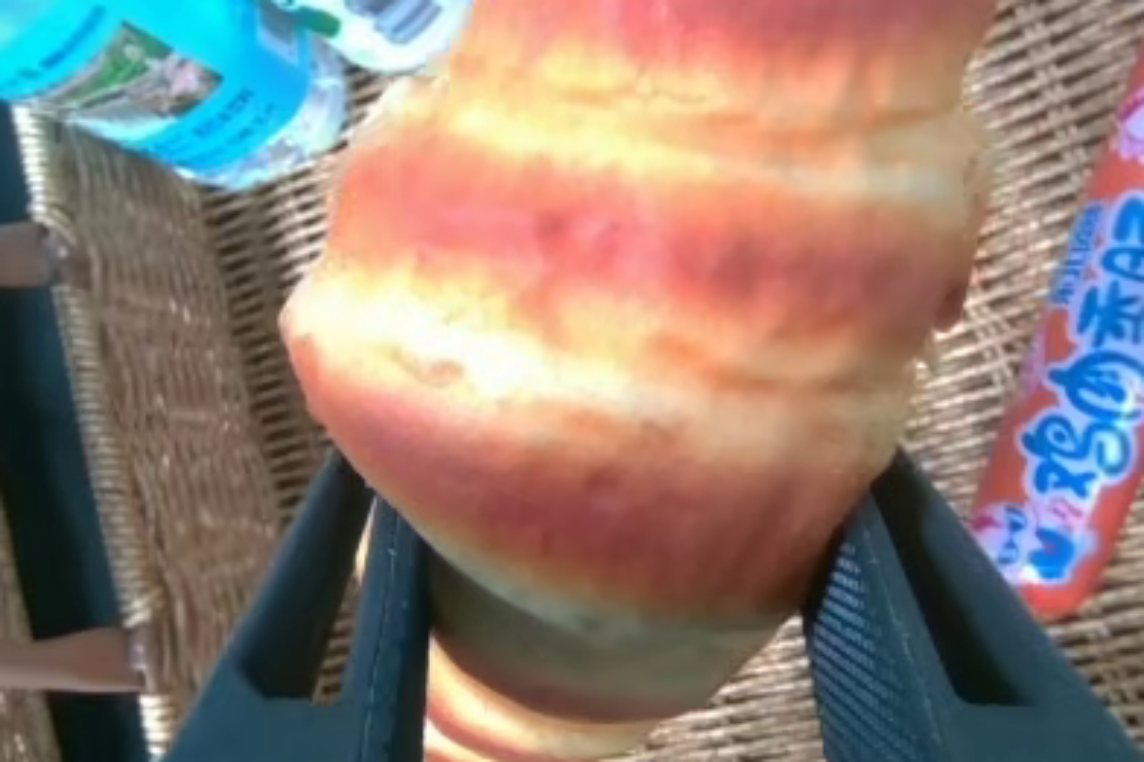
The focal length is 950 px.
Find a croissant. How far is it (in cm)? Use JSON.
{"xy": [631, 293], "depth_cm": 7.6}
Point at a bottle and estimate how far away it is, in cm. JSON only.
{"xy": [39, 4], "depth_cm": 19.2}
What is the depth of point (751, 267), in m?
0.075
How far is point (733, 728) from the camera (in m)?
0.244
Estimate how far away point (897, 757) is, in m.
0.080
